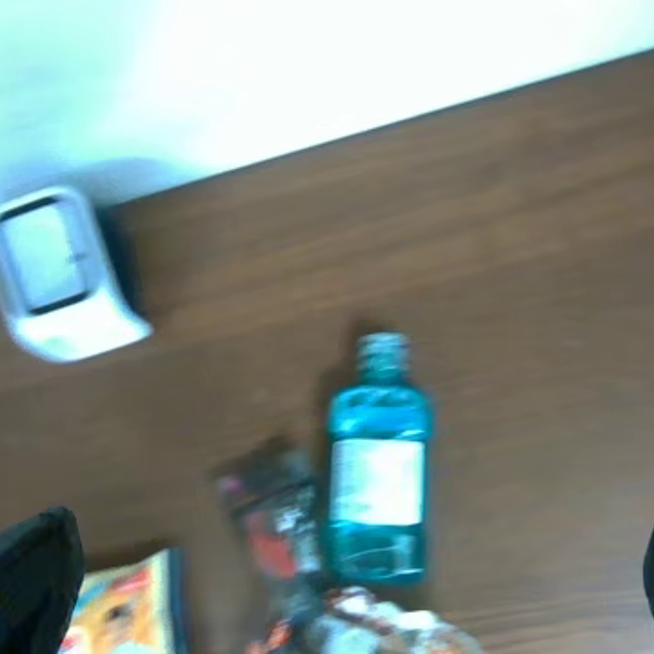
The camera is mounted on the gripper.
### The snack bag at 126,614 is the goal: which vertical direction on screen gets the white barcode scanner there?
down

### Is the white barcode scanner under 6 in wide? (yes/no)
yes

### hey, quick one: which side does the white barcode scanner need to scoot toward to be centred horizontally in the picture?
right

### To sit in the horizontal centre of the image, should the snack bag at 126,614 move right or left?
right

